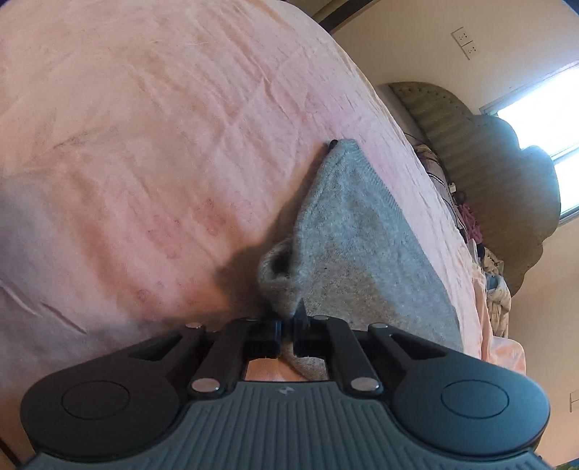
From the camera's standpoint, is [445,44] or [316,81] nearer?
[316,81]

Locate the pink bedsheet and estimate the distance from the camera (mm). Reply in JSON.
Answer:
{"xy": [144, 144], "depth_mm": 132}

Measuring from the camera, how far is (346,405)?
0.055m

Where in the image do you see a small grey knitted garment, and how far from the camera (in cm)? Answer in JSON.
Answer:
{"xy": [361, 245], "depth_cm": 23.5}

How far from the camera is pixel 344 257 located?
0.212 meters

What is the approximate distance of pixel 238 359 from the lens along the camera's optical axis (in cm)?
7.4

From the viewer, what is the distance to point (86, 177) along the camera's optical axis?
103mm

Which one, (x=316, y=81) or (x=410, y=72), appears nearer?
(x=316, y=81)

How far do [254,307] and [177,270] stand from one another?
0.049 metres

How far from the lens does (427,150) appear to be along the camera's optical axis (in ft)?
4.179

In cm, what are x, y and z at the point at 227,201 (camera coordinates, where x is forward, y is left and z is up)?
(16.2, 3.5, 2.4)

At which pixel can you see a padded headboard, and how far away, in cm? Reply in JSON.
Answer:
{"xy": [488, 163], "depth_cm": 124.1}

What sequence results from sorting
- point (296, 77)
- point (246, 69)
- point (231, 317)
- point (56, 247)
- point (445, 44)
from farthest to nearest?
point (445, 44)
point (296, 77)
point (246, 69)
point (231, 317)
point (56, 247)

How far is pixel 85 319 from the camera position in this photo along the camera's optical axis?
0.283ft

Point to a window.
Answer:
(550, 101)

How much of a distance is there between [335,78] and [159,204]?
432 millimetres

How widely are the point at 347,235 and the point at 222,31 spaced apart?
25.6 centimetres

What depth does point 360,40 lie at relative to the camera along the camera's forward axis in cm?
106.2

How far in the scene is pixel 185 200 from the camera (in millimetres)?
141

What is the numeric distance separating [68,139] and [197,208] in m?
0.085

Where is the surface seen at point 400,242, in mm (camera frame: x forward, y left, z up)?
(303, -136, -2)
